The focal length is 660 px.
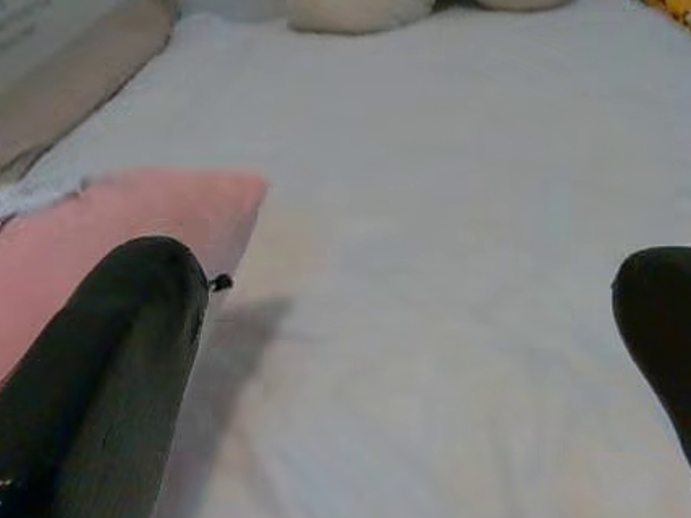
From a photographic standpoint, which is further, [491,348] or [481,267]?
[481,267]

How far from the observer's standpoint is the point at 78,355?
0.228 ft

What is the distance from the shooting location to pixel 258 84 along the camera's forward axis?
2.820 feet

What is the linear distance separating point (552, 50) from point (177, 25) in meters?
0.71

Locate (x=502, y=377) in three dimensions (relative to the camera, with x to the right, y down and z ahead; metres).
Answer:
(0.087, 0.066, 0.369)

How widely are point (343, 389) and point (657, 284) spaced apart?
296 millimetres

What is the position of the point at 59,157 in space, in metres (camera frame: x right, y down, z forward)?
(-0.308, -0.109, 0.711)

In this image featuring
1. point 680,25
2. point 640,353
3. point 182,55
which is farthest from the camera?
point 182,55

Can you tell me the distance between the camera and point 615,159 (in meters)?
0.57

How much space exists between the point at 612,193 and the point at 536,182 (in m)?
0.06

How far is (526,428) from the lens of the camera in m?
0.34

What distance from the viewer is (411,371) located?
38.1cm

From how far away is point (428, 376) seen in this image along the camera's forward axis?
0.38 meters

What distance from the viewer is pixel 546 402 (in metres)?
0.35

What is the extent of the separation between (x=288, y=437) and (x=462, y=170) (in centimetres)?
32.4

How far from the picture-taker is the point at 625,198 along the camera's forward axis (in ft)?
1.70

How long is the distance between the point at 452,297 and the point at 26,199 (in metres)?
0.26

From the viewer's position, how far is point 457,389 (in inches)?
14.40

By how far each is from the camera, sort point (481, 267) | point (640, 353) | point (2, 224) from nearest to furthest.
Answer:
point (640, 353)
point (2, 224)
point (481, 267)

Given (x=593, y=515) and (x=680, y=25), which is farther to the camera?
(x=680, y=25)

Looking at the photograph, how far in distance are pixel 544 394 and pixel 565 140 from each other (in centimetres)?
33.8

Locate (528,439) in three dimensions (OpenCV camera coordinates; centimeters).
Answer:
(9.1, 9.0, 33.2)

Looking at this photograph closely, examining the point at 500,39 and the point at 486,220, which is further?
the point at 500,39
